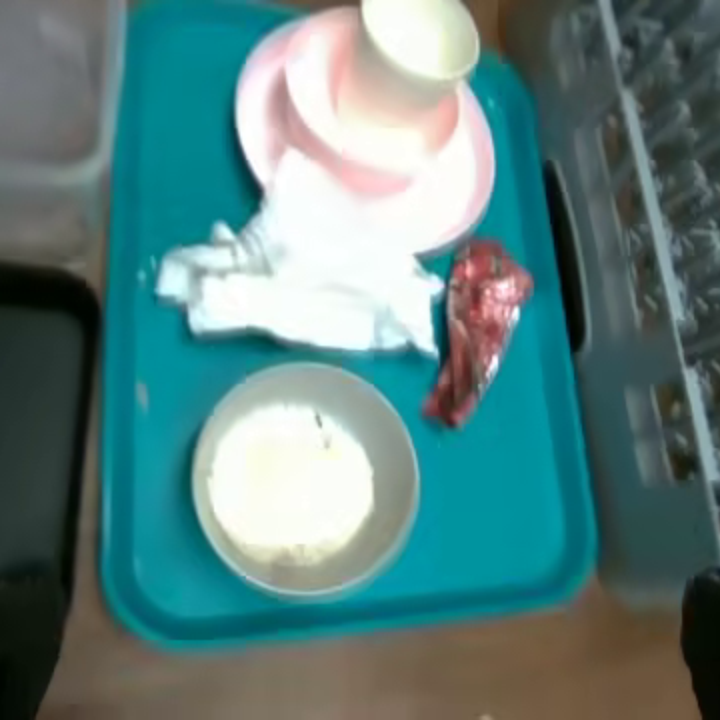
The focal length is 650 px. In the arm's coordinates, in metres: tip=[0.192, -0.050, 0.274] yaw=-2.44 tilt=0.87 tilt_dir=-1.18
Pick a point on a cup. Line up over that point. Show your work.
Cup: at (415, 49)
Where the gripper would land: (191, 597)
Error right in the image: about 0.085 m
Error up in the image: about 0.302 m
Image right, in the arm's axes = (cos(yaw), sin(yaw)) = (cos(-2.44), sin(-2.44)) = (-0.764, -0.645)
Image up, in the arm's axes = (-sin(yaw), cos(yaw)) = (0.645, -0.764)
Move = error right * image right + error up * image up = 0.085 * (-0.764, -0.645) + 0.302 * (0.645, -0.764) = (0.130, -0.286) m
Target = tip + move = (0.192, -0.050) + (0.130, -0.286) = (0.322, -0.336) m
Distance to move = sqrt(0.130^2 + (-0.286)^2) = 0.314 m
Lined up to begin with (within 0.02 m)? 0.314 >= 0.02, so no
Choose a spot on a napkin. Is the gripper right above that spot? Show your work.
Napkin: at (305, 301)
Where the gripper would land: (191, 597)
Error right in the image: about 0.046 m
Error up in the image: about 0.167 m
Image right, in the arm's axes = (cos(yaw), sin(yaw)) = (cos(-2.44), sin(-2.44)) = (-0.764, -0.645)
Image up, in the arm's axes = (-sin(yaw), cos(yaw)) = (0.645, -0.764)
Move = error right * image right + error up * image up = 0.046 * (-0.764, -0.645) + 0.167 * (0.645, -0.764) = (0.073, -0.157) m
Target = tip + move = (0.192, -0.050) + (0.073, -0.157) = (0.265, -0.207) m
Distance to move = sqrt(0.073^2 + (-0.157)^2) = 0.173 m
Lined up (within 0.02 m)? 0.173 >= 0.02, so no
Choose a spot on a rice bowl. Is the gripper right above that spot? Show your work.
Rice bowl: at (305, 481)
Where the gripper would land: (191, 597)
Error right in the image: about 0.055 m
Error up in the image: about 0.064 m
Image right, in the arm's axes = (cos(yaw), sin(yaw)) = (cos(-2.44), sin(-2.44)) = (-0.764, -0.645)
Image up, in the arm's axes = (-sin(yaw), cos(yaw)) = (0.645, -0.764)
Move = error right * image right + error up * image up = 0.055 * (-0.764, -0.645) + 0.064 * (0.645, -0.764) = (-0.001, -0.084) m
Target = tip + move = (0.192, -0.050) + (-0.001, -0.084) = (0.191, -0.134) m
Distance to move = sqrt((-0.001)^2 + (-0.084)^2) = 0.084 m
Lined up (within 0.02 m)? 0.084 >= 0.02, so no
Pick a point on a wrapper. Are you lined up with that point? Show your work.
Wrapper: at (475, 343)
Where the gripper would land: (191, 597)
Error right in the image: about 0.155 m
Error up in the image: about 0.154 m
Image right, in the arm's axes = (cos(yaw), sin(yaw)) = (cos(-2.44), sin(-2.44)) = (-0.764, -0.645)
Image up, in the arm's axes = (-sin(yaw), cos(yaw)) = (0.645, -0.764)
Move = error right * image right + error up * image up = 0.155 * (-0.764, -0.645) + 0.154 * (0.645, -0.764) = (-0.019, -0.218) m
Target = tip + move = (0.192, -0.050) + (-0.019, -0.218) = (0.173, -0.268) m
Distance to move = sqrt((-0.019)^2 + (-0.218)^2) = 0.219 m
Lined up (within 0.02 m)? 0.219 >= 0.02, so no
